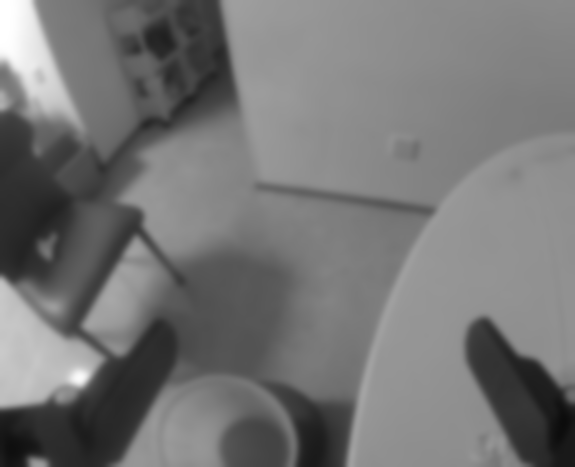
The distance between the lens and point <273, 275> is 1.32 metres.
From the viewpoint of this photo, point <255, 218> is 1.51 metres away.
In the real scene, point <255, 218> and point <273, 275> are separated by 0.31 metres, point to point.
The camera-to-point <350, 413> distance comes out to 0.96 metres.
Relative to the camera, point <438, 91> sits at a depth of 0.97 metres.
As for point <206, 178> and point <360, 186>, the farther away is point <206, 178>.
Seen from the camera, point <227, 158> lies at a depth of 1.80 metres.
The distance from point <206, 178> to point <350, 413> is 1.27 metres.
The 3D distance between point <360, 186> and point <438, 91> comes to 0.55 metres.
